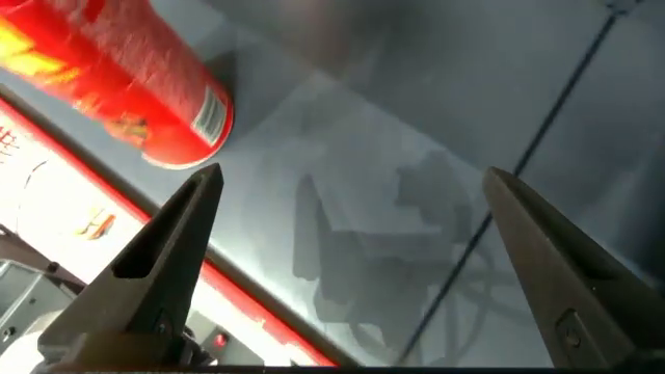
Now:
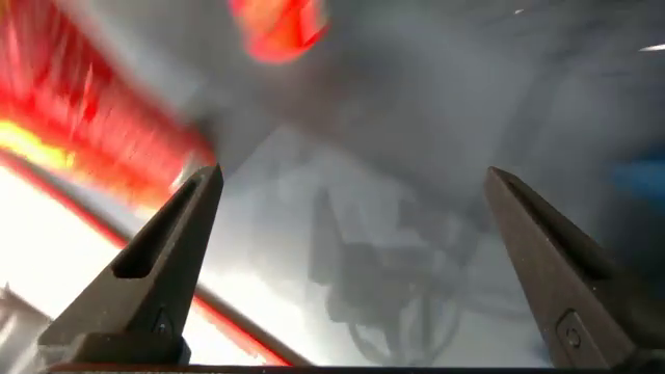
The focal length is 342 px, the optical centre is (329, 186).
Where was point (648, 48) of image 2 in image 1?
out of view
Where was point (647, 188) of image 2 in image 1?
out of view
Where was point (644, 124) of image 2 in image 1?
out of view
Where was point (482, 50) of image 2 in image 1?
out of view
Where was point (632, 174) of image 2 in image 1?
out of view
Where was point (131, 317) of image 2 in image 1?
on the gripper
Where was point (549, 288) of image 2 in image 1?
on the gripper
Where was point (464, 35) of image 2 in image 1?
out of view
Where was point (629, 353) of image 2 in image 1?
on the gripper
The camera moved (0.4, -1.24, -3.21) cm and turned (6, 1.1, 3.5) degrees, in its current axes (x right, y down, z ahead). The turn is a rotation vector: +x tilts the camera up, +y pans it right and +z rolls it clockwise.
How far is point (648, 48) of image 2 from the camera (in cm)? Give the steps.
In image 1: out of view, so can't triangulate
Estimated depth ≈ 29.2 cm
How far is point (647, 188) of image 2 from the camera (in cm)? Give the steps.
In image 1: out of view, so can't triangulate
Estimated depth ≈ 26.5 cm
